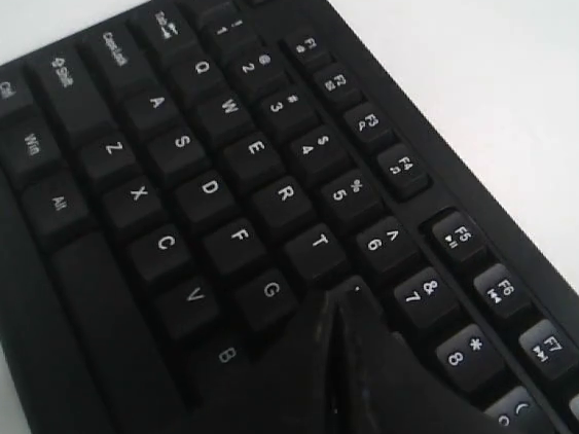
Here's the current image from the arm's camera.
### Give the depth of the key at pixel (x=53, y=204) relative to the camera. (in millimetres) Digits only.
154

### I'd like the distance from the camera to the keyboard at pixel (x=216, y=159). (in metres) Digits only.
0.162

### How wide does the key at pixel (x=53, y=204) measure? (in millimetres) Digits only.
16

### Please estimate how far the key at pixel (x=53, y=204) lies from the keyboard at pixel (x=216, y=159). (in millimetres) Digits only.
50

